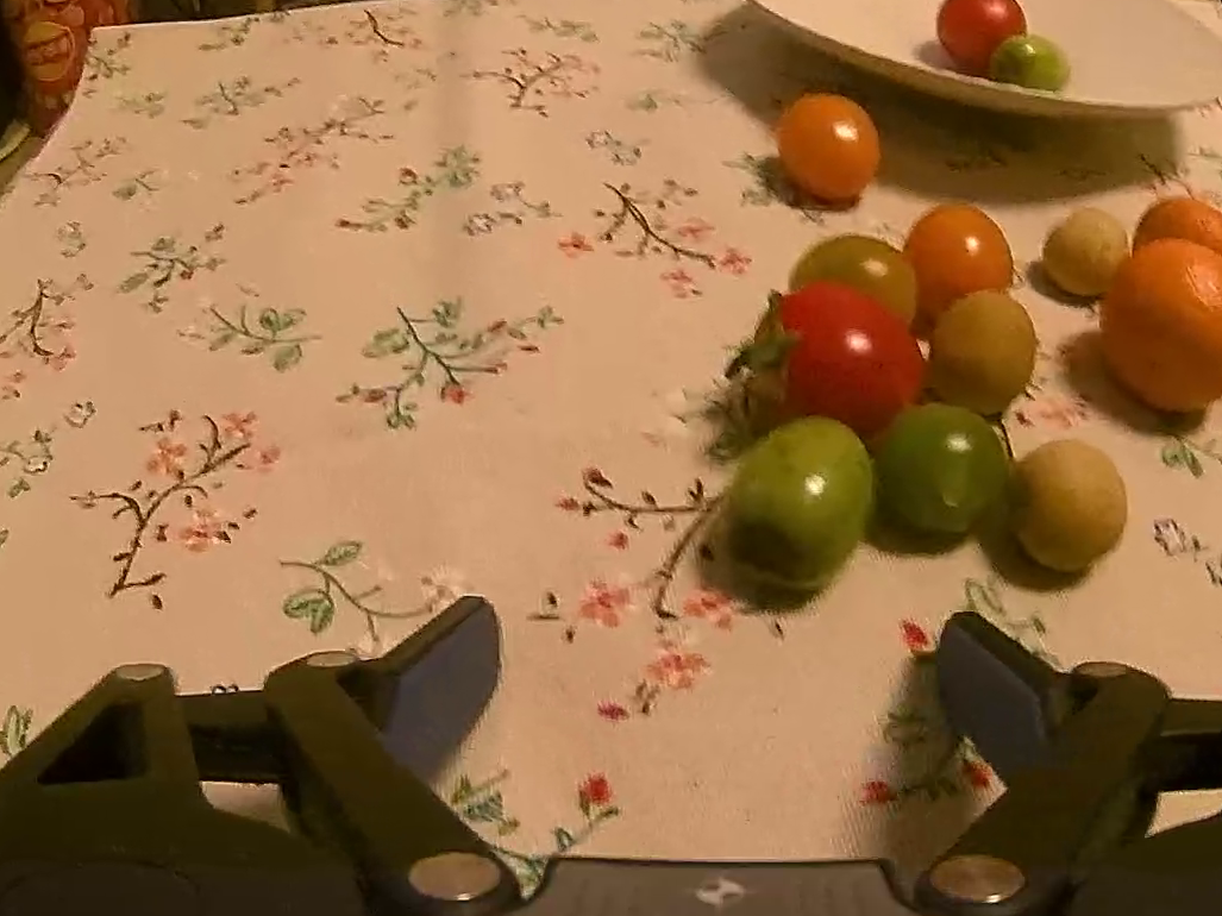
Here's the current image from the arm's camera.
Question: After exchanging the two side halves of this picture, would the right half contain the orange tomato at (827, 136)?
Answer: no

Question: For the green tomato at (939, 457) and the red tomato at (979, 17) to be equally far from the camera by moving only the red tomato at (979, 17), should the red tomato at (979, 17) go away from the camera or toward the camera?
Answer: toward the camera

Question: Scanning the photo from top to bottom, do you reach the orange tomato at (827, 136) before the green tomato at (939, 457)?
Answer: yes

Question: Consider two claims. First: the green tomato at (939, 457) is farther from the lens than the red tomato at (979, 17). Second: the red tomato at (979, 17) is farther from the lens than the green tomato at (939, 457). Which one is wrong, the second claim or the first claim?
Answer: the first claim

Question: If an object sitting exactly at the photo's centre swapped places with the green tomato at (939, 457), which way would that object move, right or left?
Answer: right

